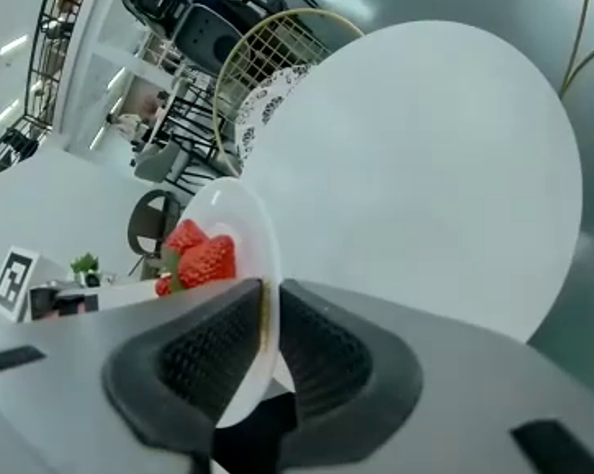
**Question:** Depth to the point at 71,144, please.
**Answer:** Its depth is about 4077 millimetres.

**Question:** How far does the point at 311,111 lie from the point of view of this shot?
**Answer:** Around 354 millimetres.

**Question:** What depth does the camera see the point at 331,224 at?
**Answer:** About 284 millimetres.

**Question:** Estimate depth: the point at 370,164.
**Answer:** 258 millimetres.

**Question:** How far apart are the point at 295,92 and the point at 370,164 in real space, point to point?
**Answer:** That's roughly 249 millimetres.

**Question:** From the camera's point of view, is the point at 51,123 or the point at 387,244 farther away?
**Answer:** The point at 51,123, I'd say.

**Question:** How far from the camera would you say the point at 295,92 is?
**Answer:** 401 millimetres or so.

